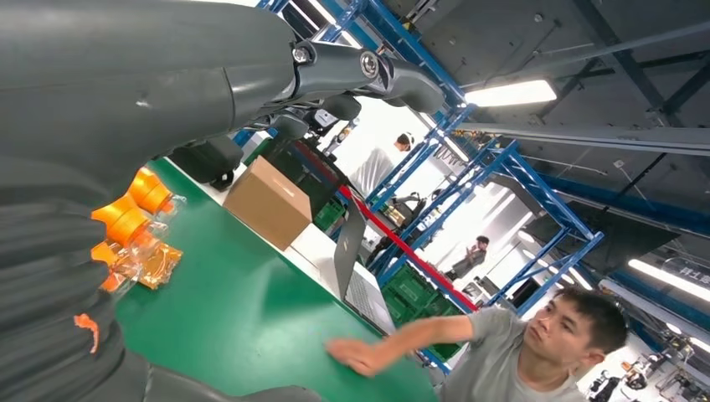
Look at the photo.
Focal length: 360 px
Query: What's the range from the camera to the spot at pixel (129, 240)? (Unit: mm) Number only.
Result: 465
